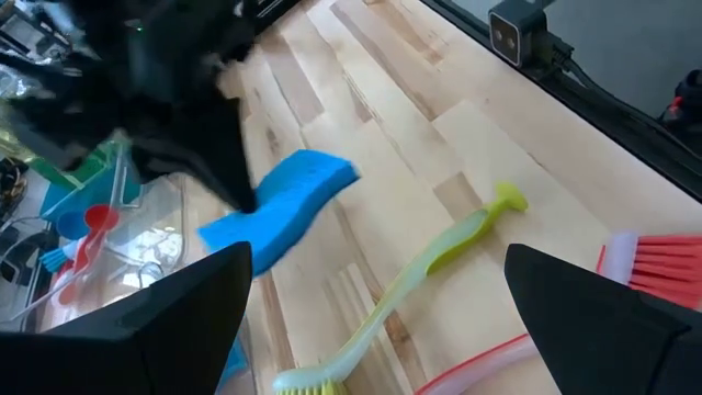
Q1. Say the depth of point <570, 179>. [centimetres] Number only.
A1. 27.4

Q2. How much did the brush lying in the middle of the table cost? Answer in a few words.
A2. Can't tell from the photo.

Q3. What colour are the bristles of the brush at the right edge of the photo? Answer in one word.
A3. Red

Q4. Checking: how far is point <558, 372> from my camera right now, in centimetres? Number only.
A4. 8.4

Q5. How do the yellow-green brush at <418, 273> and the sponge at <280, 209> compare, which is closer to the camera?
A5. sponge

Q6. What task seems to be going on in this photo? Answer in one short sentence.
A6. A robot seems to be handling cleaning items, such as a sponge and brushes, on a wooden table.

